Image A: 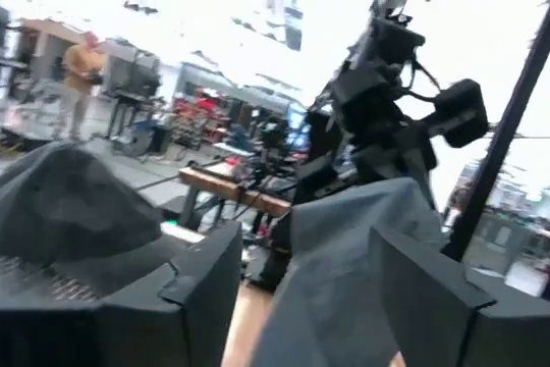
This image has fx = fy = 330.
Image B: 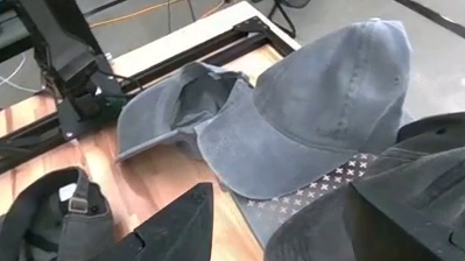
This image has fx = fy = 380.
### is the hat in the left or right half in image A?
left

